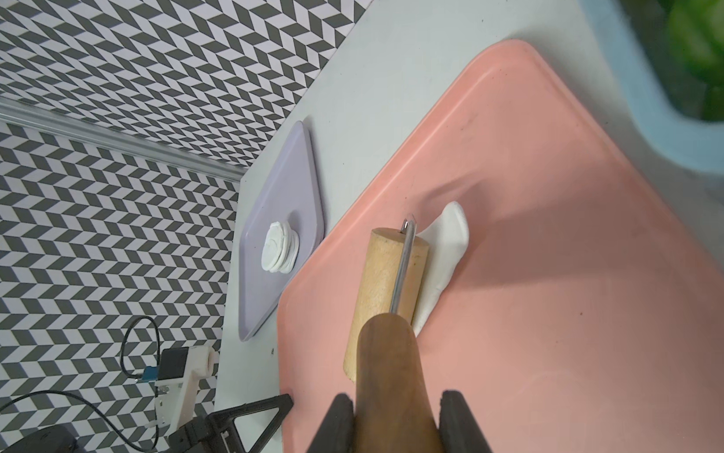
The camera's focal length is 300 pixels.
In this image, point (x=421, y=295) is behind point (x=707, y=34) by roughly 11 cm.
In this image, point (x=242, y=58) is behind point (x=505, y=358) by roughly 33 cm.
In this image, point (x=251, y=42) is behind point (x=449, y=238) by roughly 28 cm.
The depth of point (x=605, y=225) is 13 cm.
